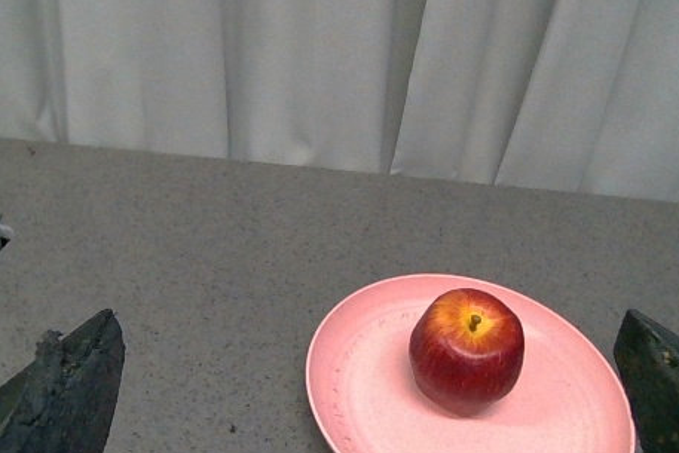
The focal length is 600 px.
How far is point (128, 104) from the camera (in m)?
0.73
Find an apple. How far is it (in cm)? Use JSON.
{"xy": [465, 345], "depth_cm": 39.2}
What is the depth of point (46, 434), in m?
0.07
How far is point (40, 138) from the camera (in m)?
0.77
